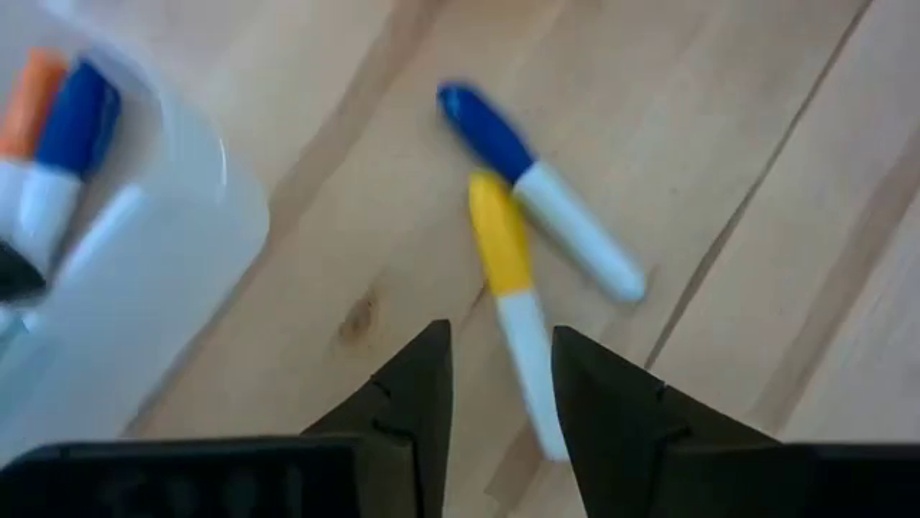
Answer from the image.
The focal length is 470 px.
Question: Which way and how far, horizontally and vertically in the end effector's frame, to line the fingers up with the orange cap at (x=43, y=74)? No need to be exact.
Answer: You'd move 14 centimeters left and 6 centimeters up.

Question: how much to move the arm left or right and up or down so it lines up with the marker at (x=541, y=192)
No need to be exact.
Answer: Right: 1 centimeter / up: 3 centimeters.

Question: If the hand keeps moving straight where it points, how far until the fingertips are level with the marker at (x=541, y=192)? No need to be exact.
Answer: Roughly 4 centimeters.

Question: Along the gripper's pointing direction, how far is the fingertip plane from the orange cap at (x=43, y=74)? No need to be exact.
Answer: Roughly 6 centimeters.

